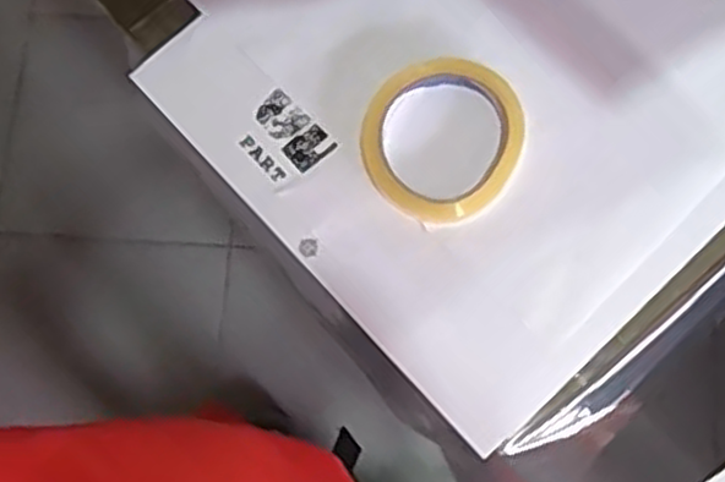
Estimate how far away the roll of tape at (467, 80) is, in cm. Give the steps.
Edges: (442, 57), (442, 226)
Real size ≈ 10.2 cm
Size in the image = 226 − 57 = 169 px
Focal length ≈ 890 px
Distance from the camera = focal length × real size ÷ size in the image = 890 × 10.2 ÷ 169 = 53.7 cm
